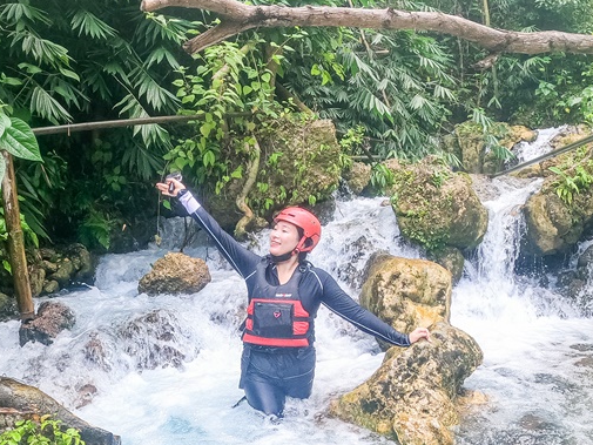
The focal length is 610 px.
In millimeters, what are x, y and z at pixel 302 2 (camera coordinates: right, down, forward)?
(70, -3141, 8970)

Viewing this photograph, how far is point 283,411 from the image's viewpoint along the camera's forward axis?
460 centimetres

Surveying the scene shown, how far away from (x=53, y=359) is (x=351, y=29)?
24.2 feet

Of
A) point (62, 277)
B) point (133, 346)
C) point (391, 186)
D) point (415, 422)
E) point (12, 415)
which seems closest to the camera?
point (12, 415)

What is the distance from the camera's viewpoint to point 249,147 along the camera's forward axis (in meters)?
8.38

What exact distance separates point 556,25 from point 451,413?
38.3 feet

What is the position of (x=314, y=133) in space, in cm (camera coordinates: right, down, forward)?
(23, -124, 864)

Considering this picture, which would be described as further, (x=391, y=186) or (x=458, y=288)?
(x=391, y=186)

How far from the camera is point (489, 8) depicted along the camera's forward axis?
46.6ft

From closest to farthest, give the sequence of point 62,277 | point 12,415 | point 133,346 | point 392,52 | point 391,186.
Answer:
point 12,415 → point 133,346 → point 62,277 → point 391,186 → point 392,52

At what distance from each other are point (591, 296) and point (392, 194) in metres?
2.65

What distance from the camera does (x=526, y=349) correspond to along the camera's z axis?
634 centimetres

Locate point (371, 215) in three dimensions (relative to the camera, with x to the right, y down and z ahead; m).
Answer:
(1.02, -0.09, 8.43)

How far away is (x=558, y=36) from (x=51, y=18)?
6.17 metres

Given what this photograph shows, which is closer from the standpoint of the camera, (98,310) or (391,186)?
(98,310)

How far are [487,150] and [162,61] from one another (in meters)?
6.26

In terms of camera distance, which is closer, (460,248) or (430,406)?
(430,406)

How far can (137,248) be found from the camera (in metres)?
8.80

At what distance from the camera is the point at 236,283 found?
23.9 feet

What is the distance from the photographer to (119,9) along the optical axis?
7702mm

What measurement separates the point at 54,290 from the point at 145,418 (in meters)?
3.21

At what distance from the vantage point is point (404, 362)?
4.45 meters

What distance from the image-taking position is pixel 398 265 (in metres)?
6.37
